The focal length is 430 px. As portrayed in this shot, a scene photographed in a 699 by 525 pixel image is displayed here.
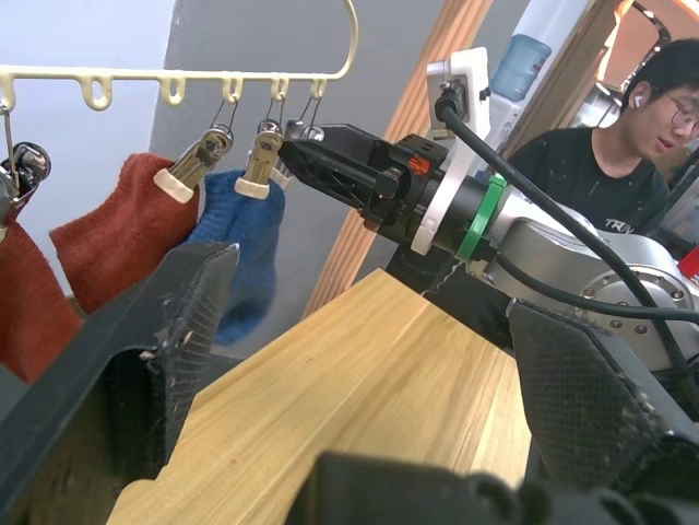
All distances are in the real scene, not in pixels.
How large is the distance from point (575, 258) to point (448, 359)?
285 mm

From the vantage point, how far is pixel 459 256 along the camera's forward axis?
0.820 ft

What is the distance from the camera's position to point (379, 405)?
16.10 inches

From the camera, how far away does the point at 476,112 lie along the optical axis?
0.222 m

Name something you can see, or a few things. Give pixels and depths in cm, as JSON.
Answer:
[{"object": "person", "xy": [643, 121], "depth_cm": 86.3}]

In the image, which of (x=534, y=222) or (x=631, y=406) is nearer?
(x=631, y=406)

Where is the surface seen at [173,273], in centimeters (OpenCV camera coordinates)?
(-3.0, 0.2, 7.4)

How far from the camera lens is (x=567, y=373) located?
7.9 centimetres

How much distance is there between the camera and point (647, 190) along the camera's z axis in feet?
3.040

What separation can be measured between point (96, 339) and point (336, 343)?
41.8 cm

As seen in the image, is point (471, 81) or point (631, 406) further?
point (471, 81)

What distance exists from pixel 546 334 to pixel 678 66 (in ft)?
3.334

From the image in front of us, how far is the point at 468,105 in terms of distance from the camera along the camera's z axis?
22.1 centimetres

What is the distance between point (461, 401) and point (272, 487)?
0.203 metres

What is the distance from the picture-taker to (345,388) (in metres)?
0.419

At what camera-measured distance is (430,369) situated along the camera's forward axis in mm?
463

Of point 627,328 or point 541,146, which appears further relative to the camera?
point 541,146

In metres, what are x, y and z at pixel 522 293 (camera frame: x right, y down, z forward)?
(0.096, 0.017, 0.243)
